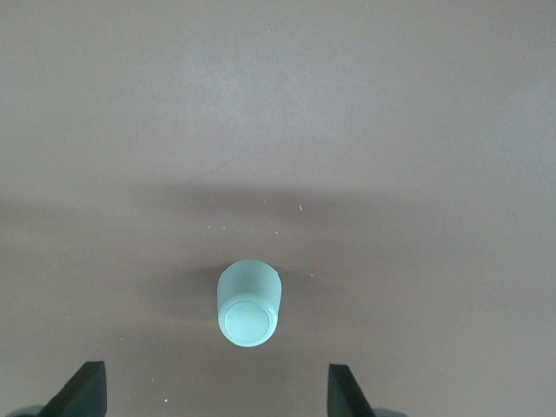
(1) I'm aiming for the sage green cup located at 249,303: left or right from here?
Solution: right
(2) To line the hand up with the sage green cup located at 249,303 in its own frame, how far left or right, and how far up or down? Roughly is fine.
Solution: Move the gripper 1in to the right and 1in down.
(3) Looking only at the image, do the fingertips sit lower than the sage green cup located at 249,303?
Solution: Yes.
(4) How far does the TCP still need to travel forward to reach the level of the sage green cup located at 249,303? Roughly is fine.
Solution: About 8in along the axis.
